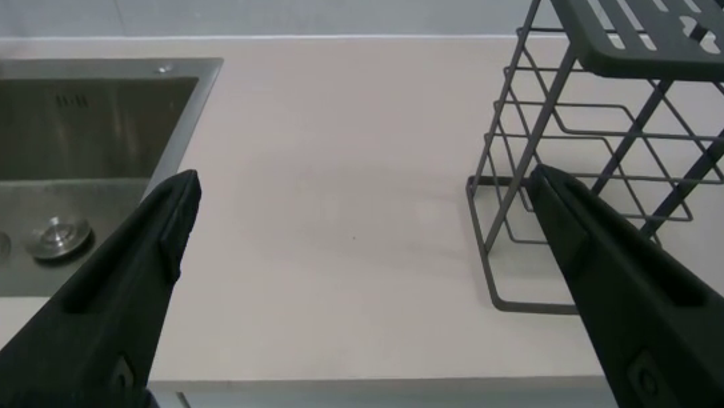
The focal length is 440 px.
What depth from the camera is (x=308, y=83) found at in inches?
23.31

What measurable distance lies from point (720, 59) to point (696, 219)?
276 mm

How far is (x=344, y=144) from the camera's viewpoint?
49.1 centimetres

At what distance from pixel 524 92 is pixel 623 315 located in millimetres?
562

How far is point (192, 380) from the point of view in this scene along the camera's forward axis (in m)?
0.29

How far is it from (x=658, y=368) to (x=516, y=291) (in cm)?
28.5

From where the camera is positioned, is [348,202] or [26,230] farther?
[26,230]

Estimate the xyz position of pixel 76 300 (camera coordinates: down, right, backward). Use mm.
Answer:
(18, -53, -78)

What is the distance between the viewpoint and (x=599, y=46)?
221 millimetres

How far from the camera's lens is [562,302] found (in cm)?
35.0

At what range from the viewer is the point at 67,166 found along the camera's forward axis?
64.1cm

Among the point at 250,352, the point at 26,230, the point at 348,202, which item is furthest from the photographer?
the point at 26,230

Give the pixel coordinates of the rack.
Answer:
(616,122)

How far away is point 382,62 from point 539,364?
1.564 feet

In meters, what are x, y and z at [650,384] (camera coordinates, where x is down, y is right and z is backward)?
(0.033, 0.053, -0.083)

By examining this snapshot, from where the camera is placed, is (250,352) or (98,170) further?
(98,170)

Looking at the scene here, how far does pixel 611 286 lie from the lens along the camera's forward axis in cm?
9.4

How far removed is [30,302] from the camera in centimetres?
32.5
